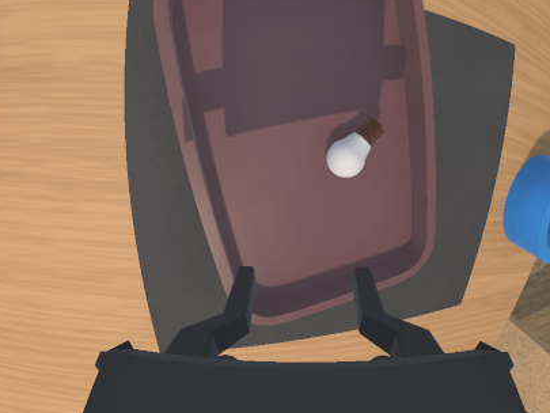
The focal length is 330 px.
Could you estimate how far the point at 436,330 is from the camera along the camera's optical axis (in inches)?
11.86

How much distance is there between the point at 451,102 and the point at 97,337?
0.323 metres

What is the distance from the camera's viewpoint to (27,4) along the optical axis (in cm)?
13.3

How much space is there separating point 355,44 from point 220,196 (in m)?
0.124

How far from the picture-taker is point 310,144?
0.199m

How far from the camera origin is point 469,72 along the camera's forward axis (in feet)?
0.676

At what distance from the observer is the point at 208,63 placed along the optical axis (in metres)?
0.170

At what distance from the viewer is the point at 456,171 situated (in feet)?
0.769

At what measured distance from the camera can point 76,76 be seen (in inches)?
6.23

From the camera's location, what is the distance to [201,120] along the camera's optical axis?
0.593 feet

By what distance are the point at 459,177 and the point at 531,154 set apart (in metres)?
0.104

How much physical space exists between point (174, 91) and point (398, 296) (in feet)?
0.778

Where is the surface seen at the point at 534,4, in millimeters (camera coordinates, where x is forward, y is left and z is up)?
(194, -229, 189)

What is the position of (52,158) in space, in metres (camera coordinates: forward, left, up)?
(0.170, 0.137, 0.029)

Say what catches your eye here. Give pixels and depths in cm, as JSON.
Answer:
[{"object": "bulb", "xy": [353, 148], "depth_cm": 18.4}, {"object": "tray", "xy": [280, 109], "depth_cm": 18.8}]
